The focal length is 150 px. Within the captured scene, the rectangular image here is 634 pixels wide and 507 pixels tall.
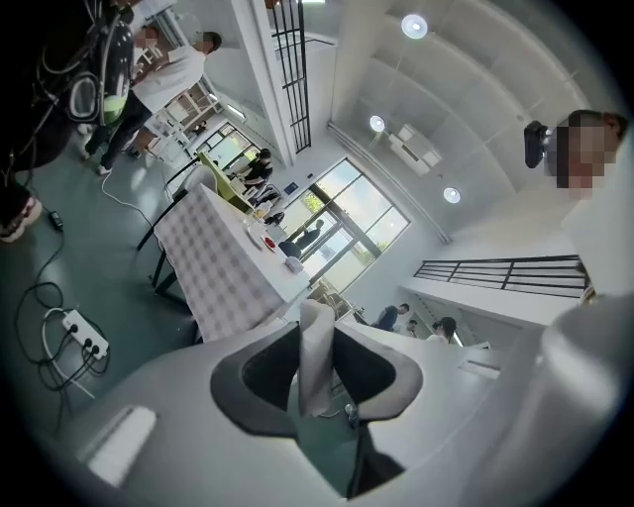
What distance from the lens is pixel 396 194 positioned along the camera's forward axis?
4.82m

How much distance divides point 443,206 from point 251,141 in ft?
23.21

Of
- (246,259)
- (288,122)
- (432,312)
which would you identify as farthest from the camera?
(432,312)

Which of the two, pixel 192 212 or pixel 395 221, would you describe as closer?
pixel 192 212

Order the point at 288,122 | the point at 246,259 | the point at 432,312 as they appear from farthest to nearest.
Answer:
the point at 432,312 → the point at 288,122 → the point at 246,259

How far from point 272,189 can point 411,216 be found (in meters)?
4.91

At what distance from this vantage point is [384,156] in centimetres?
444.6

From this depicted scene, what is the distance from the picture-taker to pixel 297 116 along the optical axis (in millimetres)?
3359

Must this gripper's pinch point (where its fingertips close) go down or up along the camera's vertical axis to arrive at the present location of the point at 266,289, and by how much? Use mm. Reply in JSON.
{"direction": "down", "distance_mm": 78}

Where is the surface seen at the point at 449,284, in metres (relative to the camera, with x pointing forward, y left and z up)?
(3.089, -3.416, -0.861)

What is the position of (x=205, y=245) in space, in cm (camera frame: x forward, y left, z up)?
(52.6, 45.2, 2.6)

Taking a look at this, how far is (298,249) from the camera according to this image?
2465 mm

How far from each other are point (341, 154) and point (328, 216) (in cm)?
241.4

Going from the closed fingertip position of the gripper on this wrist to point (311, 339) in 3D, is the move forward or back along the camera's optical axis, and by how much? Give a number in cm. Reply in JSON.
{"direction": "back", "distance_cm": 2.6}

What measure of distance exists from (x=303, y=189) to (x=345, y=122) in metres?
3.11

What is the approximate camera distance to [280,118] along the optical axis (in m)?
2.90

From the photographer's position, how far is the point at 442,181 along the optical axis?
12.174 feet

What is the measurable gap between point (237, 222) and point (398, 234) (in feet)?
17.70

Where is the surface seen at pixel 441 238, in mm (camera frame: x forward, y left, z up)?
(4570, -4559, 492)

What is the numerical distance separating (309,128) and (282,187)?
86.75 inches

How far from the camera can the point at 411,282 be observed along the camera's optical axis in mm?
4420

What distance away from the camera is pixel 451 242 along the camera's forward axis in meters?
4.30

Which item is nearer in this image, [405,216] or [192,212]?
[192,212]

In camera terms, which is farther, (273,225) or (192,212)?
(273,225)

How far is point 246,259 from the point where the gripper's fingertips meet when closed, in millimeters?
483

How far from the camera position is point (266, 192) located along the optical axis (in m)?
4.53

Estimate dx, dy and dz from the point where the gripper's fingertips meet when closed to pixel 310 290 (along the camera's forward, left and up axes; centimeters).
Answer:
(408.7, 19.5, -107.0)
